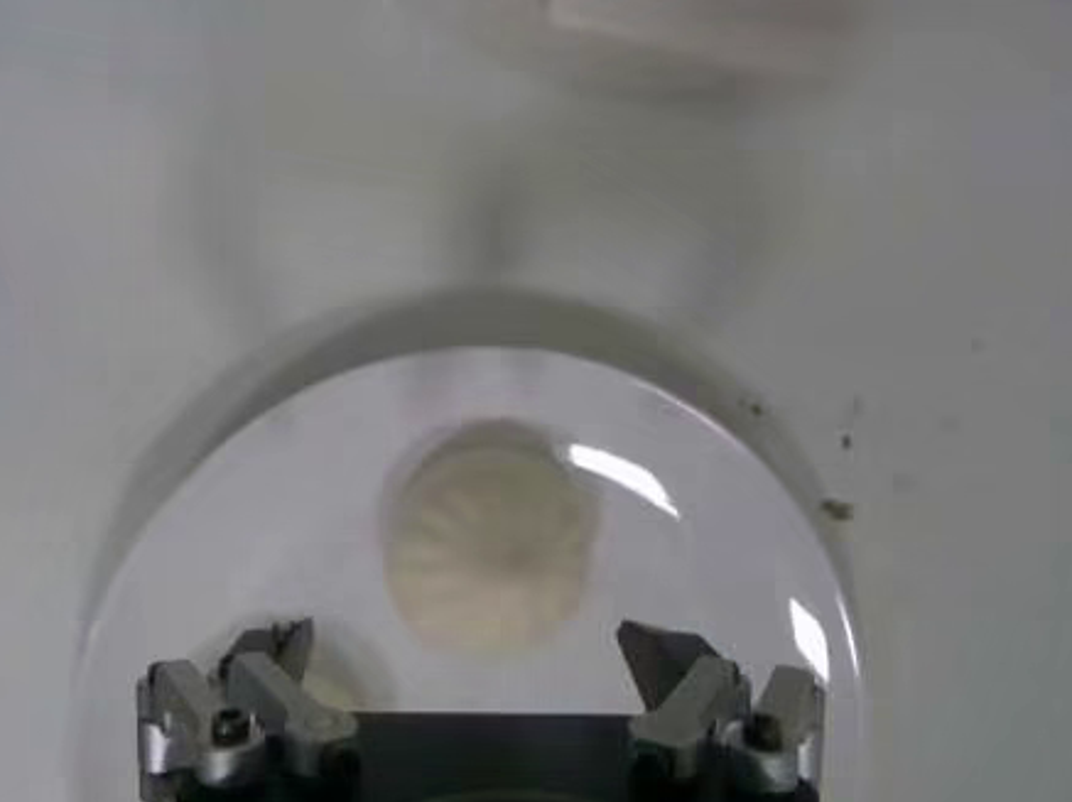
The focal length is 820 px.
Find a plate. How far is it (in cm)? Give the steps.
Pixel: (261, 545)
Opposite edges: (93, 622), (849, 619)
Size in pixels = sqrt((849 - 93)^2 + (622 - 619)^2) = 756 px
Actual size ≈ 29.4 cm
Depth = focal length * actual size / size in pixels = 820 * 29.4 / 756 = 31.9 cm
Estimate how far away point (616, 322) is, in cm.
33.4
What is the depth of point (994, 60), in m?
0.345
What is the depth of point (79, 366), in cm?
31.2
